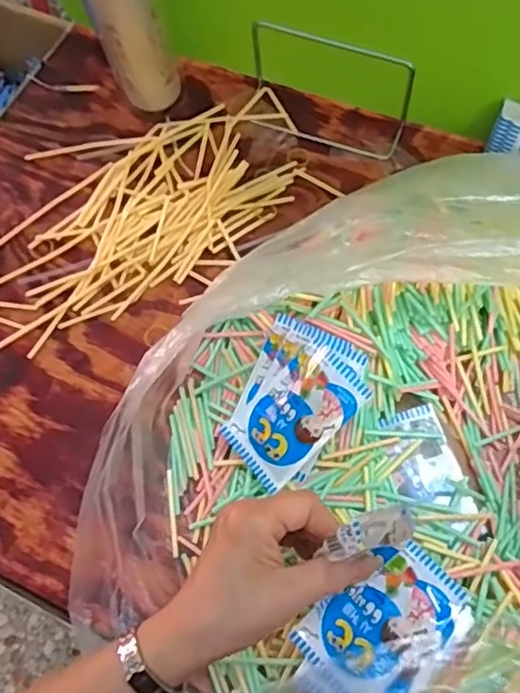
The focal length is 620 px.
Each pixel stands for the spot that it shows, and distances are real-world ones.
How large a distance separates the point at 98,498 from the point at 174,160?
32.2cm

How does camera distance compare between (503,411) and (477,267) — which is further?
(503,411)

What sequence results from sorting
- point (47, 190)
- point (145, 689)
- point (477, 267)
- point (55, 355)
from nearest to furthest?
1. point (145, 689)
2. point (477, 267)
3. point (55, 355)
4. point (47, 190)

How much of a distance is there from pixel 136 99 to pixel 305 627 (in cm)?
48.6

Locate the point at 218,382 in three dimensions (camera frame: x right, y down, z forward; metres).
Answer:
(-0.033, 0.030, 0.512)

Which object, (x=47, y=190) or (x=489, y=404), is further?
(x=47, y=190)

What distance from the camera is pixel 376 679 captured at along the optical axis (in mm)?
376

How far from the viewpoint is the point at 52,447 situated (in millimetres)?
518

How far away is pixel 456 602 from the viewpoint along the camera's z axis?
1.295ft

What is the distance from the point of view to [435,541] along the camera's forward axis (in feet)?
1.413

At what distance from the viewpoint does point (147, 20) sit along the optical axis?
527 millimetres

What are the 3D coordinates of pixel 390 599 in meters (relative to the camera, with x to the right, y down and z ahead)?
(0.087, 0.169, 0.402)

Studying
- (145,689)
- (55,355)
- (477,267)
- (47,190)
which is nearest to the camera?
(145,689)

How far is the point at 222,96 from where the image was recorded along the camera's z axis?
633 millimetres

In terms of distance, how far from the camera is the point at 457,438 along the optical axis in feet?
1.576

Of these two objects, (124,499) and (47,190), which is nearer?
(124,499)

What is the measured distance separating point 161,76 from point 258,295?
0.291 metres

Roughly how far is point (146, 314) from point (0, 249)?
15.0 centimetres

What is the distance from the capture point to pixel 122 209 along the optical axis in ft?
1.881

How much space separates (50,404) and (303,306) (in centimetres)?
22.8

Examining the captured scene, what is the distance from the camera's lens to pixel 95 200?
0.582m

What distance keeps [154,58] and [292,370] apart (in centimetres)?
31.1

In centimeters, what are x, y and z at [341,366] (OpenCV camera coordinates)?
(6.0, 1.5, 45.3)
